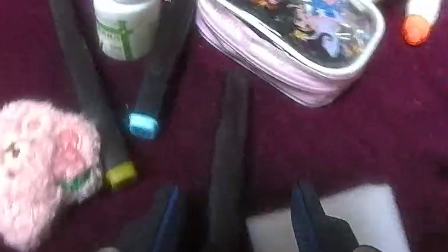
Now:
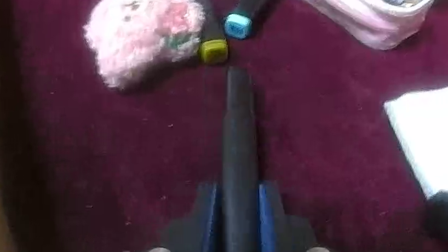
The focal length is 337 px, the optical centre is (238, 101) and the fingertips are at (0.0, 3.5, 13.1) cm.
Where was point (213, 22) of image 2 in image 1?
[113, 128]
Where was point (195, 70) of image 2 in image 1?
[105, 198]
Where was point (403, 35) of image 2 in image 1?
[343, 89]
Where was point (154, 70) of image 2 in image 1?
[60, 220]
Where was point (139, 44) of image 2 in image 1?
[35, 203]
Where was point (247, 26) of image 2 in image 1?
[154, 126]
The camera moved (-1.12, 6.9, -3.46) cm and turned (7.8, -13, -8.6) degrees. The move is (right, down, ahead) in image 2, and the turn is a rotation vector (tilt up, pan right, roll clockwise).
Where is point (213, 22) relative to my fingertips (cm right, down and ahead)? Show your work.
Same point in image 1: (113, 128)
Lens distortion: small
Without the rotation = (113, 128) rotated by (-7.8, 13, 8.6) degrees = (187, 159)
Parallax in y = 159 − 22 = 137 px
Pixels from centre = 159 − 101 = 58 px
Depth = (focal length × move down − pixels from centre × move ahead) ÷ parallax = (337 × 6.9 − 58 × (-3.46)) ÷ 137 = (2325.3 − (-200.68)) ÷ 137 = 2525.98 ÷ 137 = 18.4 cm
Right of the camera = (x − centre x) × depth ÷ focal length = (213 − 238) × 18.4 ÷ 337 = -1.4 cm
Down from the camera = (y − centre y) × depth ÷ focal length = (22 − 101) × 18.4 ÷ 337 = -4.3 cm
From the fingertips = (right, down, depth) − fingertips = (-1.4, -4.3, 18.4) − (0.0, 3.5, 13.1) = (-1.4, -7.8, 5.3) cm
Is that point where the fingertips would close? no
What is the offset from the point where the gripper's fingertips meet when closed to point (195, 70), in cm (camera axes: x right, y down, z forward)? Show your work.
Same point in image 1: (105, 198)
Lens distortion: large, but it mostly cancels out here
Without the rotation = (105, 198) rotated by (-7.8, 13, 8.6) degrees = (168, 226)
Parallax in y = 226 − 70 = 156 px
Pixels from centre = 226 − 101 = 125 px
Depth = (focal length × move down − pixels from centre × move ahead) ÷ parallax = (337 × 6.9 − 125 × (-3.46)) ÷ 156 = (2325.3 − (-432.5)) ÷ 156 = 2757.8 ÷ 156 = 17.7 cm
Right of the camera = (x − centre x) × depth ÷ focal length = (195 − 238) × 17.7 ÷ 337 = -2.3 cm
Down from the camera = (y − centre y) × depth ÷ focal length = (70 − 101) × 17.7 ÷ 337 = -1.6 cm
From the fingertips = (right, down, depth) − fingertips = (-2.3, -1.6, 17.7) − (0.0, 3.5, 13.1) = (-2.3, -5.1, 4.6) cm
Is that point where the fingertips would close? no
